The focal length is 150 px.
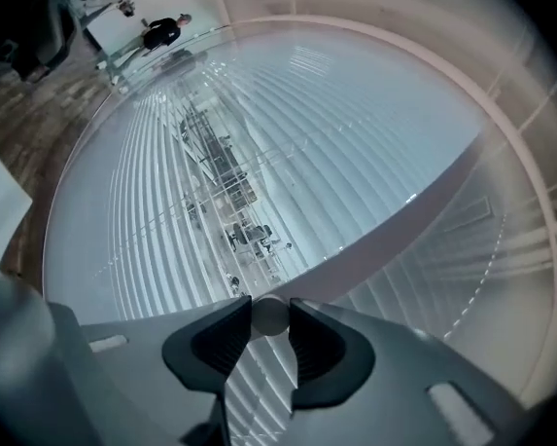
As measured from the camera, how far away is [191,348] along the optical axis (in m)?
0.042

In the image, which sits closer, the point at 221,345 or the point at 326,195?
the point at 221,345

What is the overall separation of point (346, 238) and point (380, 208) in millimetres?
65

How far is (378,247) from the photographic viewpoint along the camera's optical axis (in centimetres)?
12.4

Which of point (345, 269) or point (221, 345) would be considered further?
point (345, 269)

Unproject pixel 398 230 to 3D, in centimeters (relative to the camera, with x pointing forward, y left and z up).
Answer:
(12.7, -12.2, -0.7)

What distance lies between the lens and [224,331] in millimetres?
65

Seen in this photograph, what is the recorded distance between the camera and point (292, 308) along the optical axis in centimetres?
9.1

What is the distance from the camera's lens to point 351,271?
0.398 ft

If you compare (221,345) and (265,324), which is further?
(265,324)

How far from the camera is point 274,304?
9.7cm

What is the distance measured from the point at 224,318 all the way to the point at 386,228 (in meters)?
0.153

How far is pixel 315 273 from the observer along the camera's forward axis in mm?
117

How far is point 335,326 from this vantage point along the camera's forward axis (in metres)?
0.059

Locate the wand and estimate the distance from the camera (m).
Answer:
[268, 315], 0.096 m

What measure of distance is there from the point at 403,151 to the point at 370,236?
206 millimetres

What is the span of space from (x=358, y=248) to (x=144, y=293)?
0.291 metres

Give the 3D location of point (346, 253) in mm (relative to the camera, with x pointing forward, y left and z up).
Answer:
(120, -59, -26)
